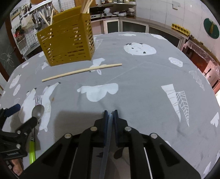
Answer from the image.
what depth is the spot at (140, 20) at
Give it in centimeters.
83.9 cm
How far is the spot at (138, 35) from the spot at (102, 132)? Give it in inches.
16.0 in
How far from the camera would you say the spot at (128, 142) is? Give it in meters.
0.060 m
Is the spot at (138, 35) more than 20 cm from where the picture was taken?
yes
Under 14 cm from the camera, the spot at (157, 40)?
no
